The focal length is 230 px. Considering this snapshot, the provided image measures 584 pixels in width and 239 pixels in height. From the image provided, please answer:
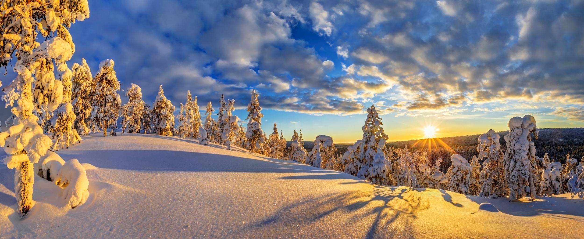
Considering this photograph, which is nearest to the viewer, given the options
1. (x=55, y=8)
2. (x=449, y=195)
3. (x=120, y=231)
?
(x=120, y=231)

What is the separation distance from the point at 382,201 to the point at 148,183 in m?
9.81

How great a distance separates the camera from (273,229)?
6.10m

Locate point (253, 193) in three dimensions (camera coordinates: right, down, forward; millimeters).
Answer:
(-1497, 2889, 8805)

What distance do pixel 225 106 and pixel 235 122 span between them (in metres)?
7.00

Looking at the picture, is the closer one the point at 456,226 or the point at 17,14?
the point at 17,14

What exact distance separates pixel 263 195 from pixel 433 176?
3473 centimetres

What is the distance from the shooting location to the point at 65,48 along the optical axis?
626 centimetres

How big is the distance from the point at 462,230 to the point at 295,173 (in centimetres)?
896

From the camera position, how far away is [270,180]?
1137 cm

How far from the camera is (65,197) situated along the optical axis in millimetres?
6438

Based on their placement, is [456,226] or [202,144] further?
[202,144]

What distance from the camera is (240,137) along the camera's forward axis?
204ft

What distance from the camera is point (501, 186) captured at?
66.0 ft

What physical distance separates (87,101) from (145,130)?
100.0 feet

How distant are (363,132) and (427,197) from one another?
12010 mm

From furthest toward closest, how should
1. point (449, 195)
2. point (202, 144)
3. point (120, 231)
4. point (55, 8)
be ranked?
point (202, 144)
point (449, 195)
point (55, 8)
point (120, 231)

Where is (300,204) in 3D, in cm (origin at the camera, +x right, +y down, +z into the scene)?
(31, 303, 806)

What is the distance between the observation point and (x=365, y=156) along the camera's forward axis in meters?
24.0

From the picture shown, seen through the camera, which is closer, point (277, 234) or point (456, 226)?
point (277, 234)

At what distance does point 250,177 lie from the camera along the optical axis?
11.8 meters

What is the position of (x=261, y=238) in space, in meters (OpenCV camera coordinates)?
(-0.77, 2.96, 5.62)

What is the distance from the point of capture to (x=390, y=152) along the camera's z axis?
1241 inches
